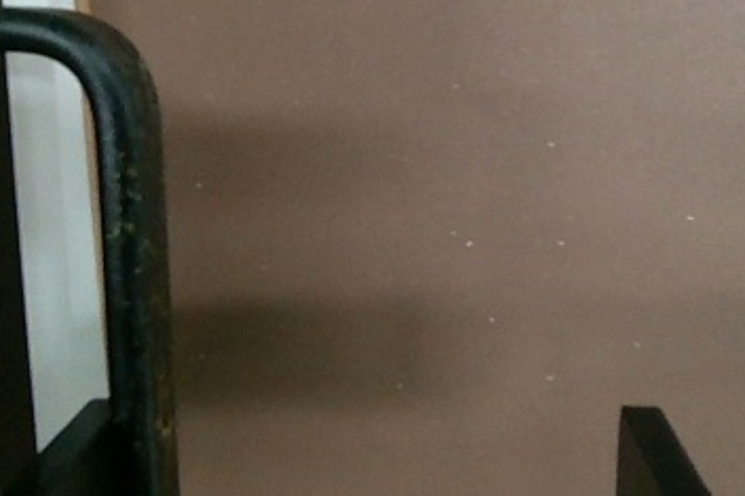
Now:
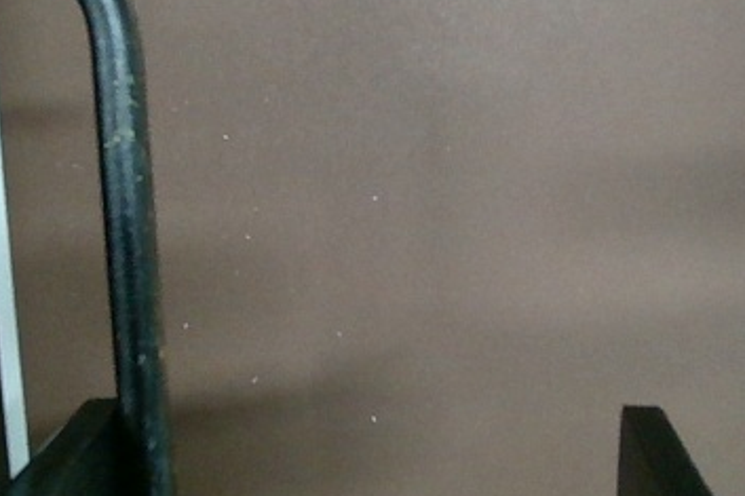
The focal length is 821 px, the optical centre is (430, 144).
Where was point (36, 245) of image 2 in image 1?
[367, 228]
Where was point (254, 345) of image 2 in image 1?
[556, 342]
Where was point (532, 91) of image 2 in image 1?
out of view
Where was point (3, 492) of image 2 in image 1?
on the gripper
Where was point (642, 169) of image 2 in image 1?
out of view
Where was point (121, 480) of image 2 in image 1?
on the gripper
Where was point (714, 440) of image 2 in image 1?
out of view
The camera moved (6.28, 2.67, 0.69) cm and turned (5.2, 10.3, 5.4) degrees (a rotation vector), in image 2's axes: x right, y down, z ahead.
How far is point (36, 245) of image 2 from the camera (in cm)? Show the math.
In image 1: (367, 228)
Lens distortion: small
Corrected for the turn = (367, 228) rotated by (-5.2, -10.3, -5.4) degrees = (225, 321)
Shift in x = 225 - 36 = 189 px
Pixels from centre = 225 - 430 = -205 px
Depth = (focal length * move right - pixels from centre * move ahead) / shift = (821 * 6.28 - (-205) * 0.69) / 189 = (5155.88 - (-141.45)) / 189 = 5297.33 / 189 = 28.0 cm
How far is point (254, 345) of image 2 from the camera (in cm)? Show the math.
In image 1: (556, 342)
Lens distortion: small
Corrected for the turn = (556, 342) rotated by (-5.2, -10.3, -5.4) degrees = (431, 414)
Shift in x = 431 - 254 = 177 px
Pixels from centre = 431 - 430 = 1 px
Depth = (focal length * move right - pixels from centre * move ahead) / shift = (821 * 6.28 - 1 * 0.69) / 177 = (5155.88 - 0.69) / 177 = 5155.19 / 177 = 29.1 cm
